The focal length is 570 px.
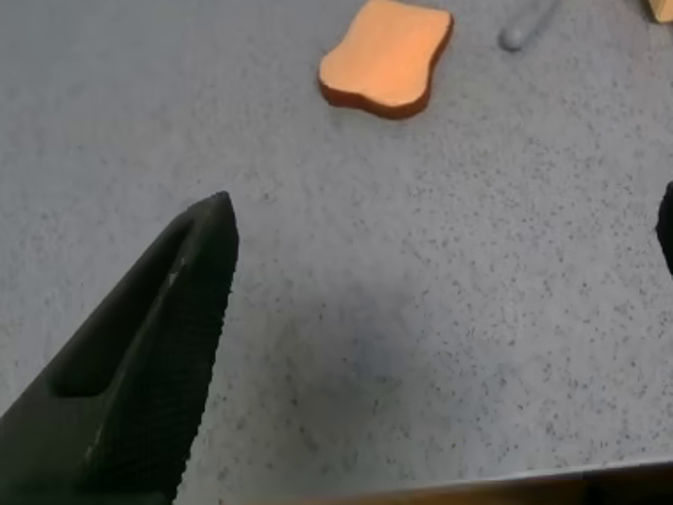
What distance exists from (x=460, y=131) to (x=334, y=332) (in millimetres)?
192

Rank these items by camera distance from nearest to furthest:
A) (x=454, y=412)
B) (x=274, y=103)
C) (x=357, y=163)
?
(x=454, y=412), (x=357, y=163), (x=274, y=103)

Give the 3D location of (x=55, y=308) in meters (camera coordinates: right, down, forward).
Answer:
(-0.207, 0.041, 0.450)

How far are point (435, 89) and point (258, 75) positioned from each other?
15.9cm

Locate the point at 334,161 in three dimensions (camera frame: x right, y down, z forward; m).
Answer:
(0.000, -0.074, 0.463)

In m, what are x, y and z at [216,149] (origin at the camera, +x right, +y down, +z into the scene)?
(-0.099, -0.087, 0.488)

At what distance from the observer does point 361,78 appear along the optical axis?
46.6 cm

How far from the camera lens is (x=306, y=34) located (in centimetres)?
52.7

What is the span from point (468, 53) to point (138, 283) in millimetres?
457

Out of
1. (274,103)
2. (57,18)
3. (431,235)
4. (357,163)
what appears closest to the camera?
(431,235)

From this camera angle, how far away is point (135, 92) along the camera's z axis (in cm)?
52.9

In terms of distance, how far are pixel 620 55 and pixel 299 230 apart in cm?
31.3

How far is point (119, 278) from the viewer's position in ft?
1.485

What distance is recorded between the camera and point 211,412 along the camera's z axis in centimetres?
39.7

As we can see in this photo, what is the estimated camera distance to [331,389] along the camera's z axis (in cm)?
38.9

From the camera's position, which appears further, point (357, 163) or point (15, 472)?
point (357, 163)

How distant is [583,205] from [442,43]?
0.186 metres

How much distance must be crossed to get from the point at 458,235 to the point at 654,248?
14.2 cm

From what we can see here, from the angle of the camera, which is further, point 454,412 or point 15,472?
point 454,412

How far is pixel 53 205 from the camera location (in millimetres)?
491

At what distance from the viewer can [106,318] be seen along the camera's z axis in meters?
0.088

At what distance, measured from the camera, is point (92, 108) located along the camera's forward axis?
1.736 feet
